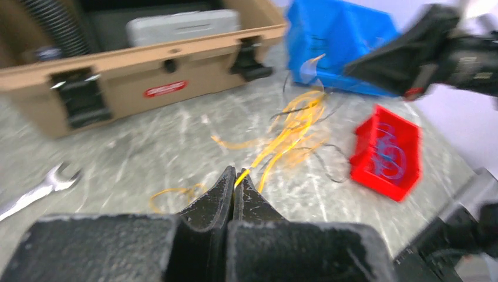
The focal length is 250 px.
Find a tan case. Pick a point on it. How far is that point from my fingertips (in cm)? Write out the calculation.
Where the fingertips would meet: at (237, 172), depth ≈ 14.9 cm
Tan case: at (137, 85), depth ≈ 40.2 cm
Forward = object depth - fingertip depth = 40.2 - 14.9 = 25.3 cm
Right of the fingertips ≈ -17.0 cm
Down from the fingertips ≈ -10.8 cm
Straight-line distance = sqrt(forward^2 + right^2 + down^2) = sqrt(25.3^2 + (-17.0)^2 + (-10.8)^2) = 32.3 cm
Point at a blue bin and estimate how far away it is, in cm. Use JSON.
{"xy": [337, 29], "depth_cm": 68.7}
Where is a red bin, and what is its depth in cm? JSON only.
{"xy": [384, 160], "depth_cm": 58.3}
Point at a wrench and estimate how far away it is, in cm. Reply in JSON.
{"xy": [54, 184], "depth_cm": 38.7}
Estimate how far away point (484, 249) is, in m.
0.466
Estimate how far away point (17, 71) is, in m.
0.276
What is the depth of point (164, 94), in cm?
46.2
